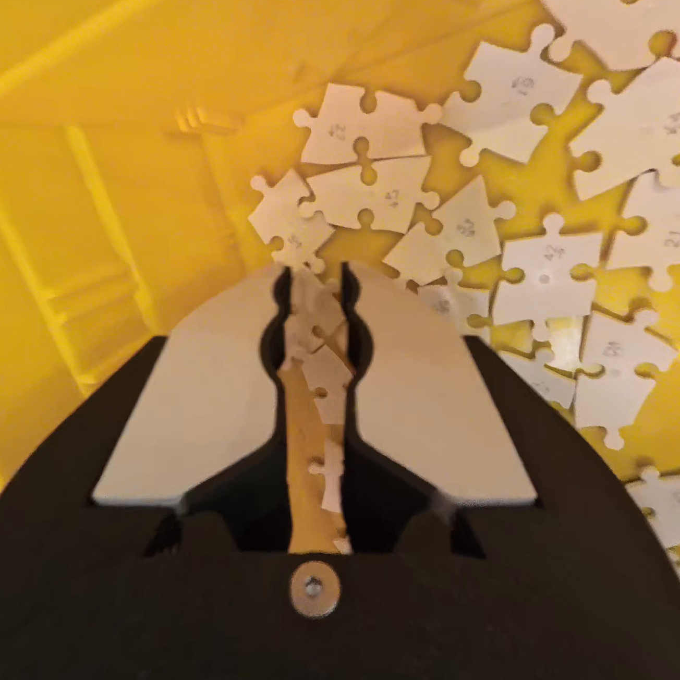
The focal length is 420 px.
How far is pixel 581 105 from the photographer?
0.110m

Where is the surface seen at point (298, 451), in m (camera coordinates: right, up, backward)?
(-0.020, -0.048, -0.192)

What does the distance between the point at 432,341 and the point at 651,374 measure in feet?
0.285

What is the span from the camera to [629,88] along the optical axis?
106 millimetres

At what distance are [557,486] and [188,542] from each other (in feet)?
0.179

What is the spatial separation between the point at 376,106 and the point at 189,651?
133mm

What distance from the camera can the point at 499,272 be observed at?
0.136m

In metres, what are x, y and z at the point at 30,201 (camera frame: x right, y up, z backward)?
(-0.074, 0.033, -0.093)

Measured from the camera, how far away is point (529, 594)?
0.174ft

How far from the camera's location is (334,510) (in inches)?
7.90

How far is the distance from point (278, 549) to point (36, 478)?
125 millimetres

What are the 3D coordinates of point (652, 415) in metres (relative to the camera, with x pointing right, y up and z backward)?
(0.098, -0.022, -0.142)

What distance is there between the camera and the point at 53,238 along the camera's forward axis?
0.322ft

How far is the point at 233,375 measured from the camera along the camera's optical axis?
0.276 feet

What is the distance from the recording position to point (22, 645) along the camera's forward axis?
4.7 centimetres

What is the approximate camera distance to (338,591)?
0.053 m
